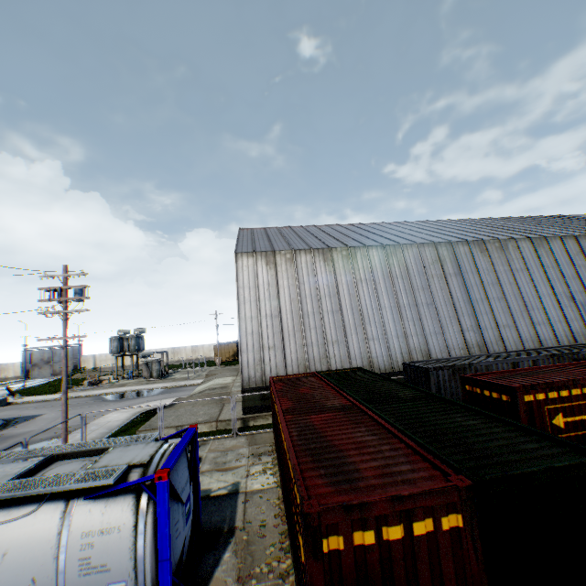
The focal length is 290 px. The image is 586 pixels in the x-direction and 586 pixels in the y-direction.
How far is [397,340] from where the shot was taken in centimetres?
2056

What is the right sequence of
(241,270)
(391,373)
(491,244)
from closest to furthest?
(391,373) → (241,270) → (491,244)

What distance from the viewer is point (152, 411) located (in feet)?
78.1

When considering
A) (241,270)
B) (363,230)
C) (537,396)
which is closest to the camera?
(537,396)

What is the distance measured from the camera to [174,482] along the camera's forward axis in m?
6.42

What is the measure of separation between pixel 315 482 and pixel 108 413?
25.9 meters

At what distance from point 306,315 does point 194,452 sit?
13.2 m

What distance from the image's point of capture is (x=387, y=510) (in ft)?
13.8

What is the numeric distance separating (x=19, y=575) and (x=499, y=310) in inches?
1055

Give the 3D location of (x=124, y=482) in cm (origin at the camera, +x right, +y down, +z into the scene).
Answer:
(-328, 369, 568)

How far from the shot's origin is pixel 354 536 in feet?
13.6

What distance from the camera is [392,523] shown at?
4188 mm

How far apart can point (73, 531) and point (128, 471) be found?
1.16 meters

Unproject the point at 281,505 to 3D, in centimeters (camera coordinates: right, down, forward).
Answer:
(-36, 672, 925)

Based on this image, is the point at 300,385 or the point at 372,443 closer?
the point at 372,443

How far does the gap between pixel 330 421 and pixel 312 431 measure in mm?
840

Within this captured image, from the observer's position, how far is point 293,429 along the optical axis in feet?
25.2

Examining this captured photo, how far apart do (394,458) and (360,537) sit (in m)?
1.86

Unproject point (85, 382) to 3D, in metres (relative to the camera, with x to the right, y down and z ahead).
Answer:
(-27.76, 11.95, 39.22)

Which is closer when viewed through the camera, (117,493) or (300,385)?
(117,493)

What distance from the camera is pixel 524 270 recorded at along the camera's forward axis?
2364 centimetres

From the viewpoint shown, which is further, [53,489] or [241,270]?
[241,270]

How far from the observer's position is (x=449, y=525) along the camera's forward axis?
429cm
